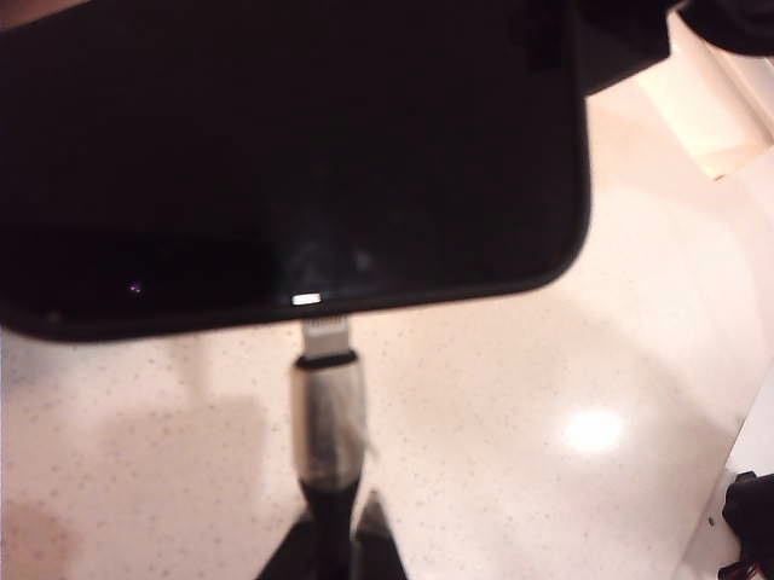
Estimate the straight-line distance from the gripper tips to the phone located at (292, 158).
around 6.2 cm
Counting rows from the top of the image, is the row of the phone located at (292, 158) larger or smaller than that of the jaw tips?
smaller
